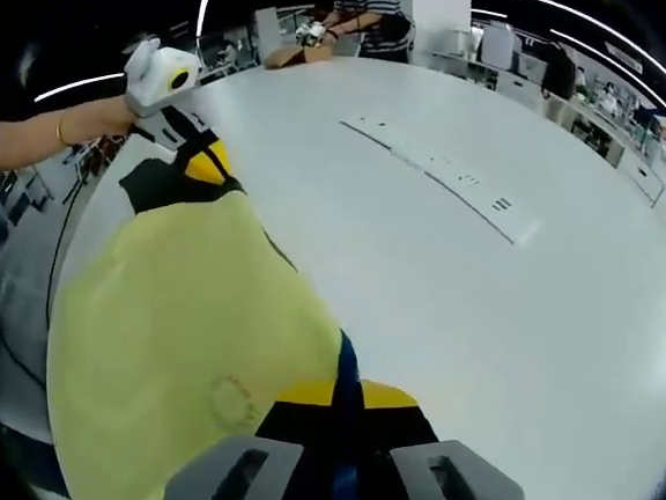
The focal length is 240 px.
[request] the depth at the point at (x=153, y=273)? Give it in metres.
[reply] 0.166
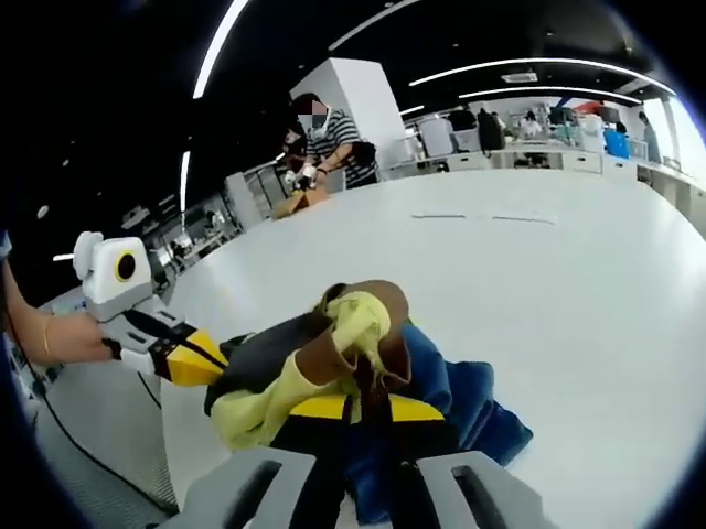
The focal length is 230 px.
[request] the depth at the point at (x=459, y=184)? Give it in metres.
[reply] 0.633
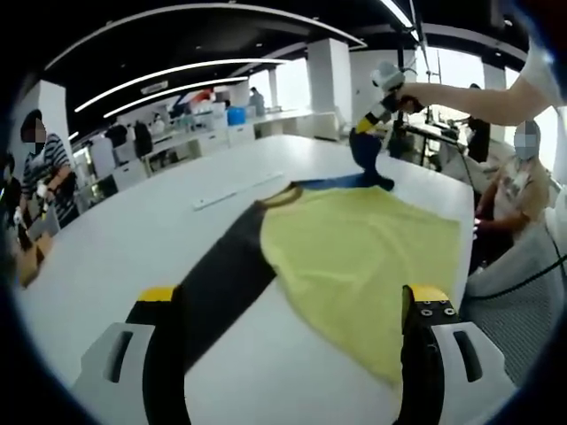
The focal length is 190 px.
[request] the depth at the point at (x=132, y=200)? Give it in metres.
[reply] 0.558
